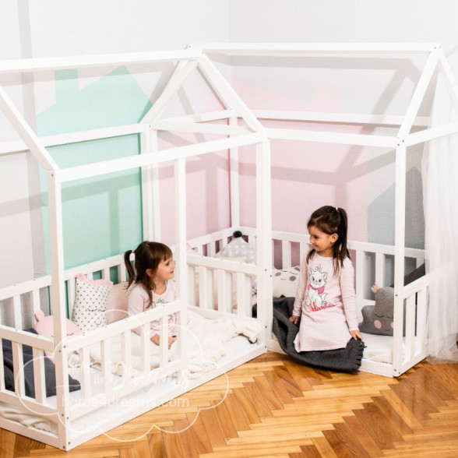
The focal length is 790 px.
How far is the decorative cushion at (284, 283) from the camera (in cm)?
373.2
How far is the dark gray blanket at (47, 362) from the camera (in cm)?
274.6
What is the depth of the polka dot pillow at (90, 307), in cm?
323.8
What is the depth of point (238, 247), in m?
3.861
